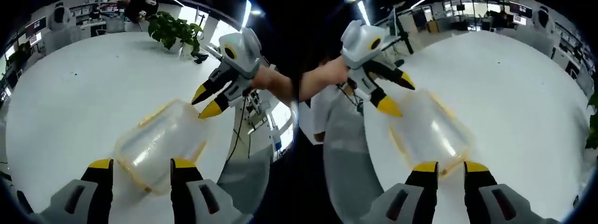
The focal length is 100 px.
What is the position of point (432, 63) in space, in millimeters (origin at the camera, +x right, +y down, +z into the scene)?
(-80, -232, 400)

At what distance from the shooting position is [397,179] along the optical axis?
0.18m

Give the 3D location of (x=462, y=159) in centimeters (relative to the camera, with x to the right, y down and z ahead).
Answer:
(2.6, 9.4, 19.0)

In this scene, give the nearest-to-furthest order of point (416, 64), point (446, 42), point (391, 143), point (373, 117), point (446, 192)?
point (446, 192) → point (391, 143) → point (373, 117) → point (416, 64) → point (446, 42)

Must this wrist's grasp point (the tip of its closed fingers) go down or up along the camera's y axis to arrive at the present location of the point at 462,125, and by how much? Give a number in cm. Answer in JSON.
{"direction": "up", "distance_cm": 3.1}

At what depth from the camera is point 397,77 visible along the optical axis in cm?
17.4

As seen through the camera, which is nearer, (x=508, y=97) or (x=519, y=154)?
(x=519, y=154)

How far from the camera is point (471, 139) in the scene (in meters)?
0.21

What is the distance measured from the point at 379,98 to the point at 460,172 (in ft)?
0.67

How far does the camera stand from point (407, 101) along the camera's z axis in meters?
0.30

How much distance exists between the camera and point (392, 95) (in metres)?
0.33

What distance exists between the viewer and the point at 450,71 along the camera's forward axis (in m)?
0.34

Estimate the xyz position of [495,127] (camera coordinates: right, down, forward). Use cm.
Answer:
(10.5, 2.9, 21.3)

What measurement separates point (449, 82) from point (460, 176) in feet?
0.90

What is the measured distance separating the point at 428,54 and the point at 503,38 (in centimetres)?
61.3

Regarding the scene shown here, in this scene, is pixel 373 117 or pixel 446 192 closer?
pixel 446 192

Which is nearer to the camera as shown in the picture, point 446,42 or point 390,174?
point 390,174

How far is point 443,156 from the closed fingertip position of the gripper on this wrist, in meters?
0.08

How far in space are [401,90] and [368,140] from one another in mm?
227

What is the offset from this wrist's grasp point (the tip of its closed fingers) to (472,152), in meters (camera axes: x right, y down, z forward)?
(0.037, 0.023, 0.067)

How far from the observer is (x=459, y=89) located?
0.29 metres

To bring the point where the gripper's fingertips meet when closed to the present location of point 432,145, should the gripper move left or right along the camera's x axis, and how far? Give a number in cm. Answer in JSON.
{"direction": "left", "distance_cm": 5.2}

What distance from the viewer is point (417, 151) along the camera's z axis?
0.21m

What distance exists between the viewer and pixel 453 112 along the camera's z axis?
0.25 meters

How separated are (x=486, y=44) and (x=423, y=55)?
1.247 ft

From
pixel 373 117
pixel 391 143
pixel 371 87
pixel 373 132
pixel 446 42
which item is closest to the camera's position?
pixel 371 87

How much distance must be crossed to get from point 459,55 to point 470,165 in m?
0.46
